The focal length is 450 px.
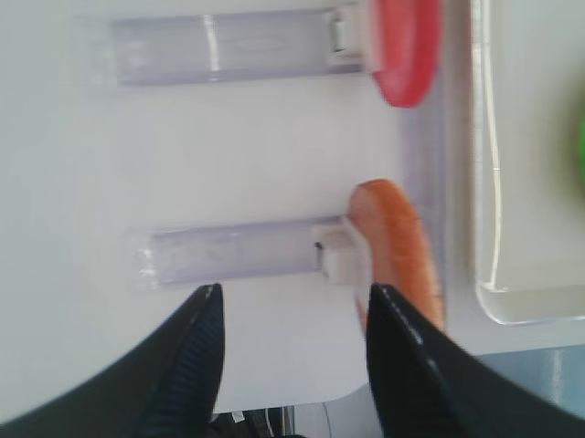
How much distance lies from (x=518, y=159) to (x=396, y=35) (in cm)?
13.3

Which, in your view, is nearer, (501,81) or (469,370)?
(469,370)

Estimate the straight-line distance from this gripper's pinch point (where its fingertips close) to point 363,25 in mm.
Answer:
138

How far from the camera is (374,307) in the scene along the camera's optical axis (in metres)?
0.109

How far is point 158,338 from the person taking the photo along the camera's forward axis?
0.287 feet

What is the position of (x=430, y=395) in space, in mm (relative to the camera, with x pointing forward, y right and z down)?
(73, 22, 32)

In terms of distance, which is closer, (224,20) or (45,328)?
(224,20)

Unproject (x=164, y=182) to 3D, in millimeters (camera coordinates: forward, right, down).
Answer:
(251, -72, -9)

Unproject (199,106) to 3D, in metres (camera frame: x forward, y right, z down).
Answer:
(0.244, -0.051, -0.050)

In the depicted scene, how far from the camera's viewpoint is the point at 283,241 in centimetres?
26.6

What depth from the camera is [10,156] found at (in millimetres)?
238

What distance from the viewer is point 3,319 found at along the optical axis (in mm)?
257

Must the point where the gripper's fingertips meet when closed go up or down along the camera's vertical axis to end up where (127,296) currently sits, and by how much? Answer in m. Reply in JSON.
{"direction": "down", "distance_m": 0.029}

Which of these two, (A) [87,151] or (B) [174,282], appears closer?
(A) [87,151]

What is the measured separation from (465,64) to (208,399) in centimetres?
22.9

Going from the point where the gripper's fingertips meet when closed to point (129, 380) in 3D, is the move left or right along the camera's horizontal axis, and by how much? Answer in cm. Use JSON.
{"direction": "left", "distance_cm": 2.7}

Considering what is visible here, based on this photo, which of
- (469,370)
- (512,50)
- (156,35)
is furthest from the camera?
(512,50)

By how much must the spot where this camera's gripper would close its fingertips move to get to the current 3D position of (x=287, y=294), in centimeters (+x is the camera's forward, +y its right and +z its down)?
(15.3, -0.5, 3.1)

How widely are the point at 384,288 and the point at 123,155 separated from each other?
18.1cm

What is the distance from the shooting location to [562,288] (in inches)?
11.62

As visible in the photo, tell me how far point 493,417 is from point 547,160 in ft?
0.833

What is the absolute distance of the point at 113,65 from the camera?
0.235 metres

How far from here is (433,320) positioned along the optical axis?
0.177 meters

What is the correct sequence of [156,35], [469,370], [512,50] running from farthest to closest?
[512,50] → [156,35] → [469,370]

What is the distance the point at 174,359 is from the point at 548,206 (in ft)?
0.894

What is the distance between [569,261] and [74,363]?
315 millimetres

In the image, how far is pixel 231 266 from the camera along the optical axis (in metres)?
0.266
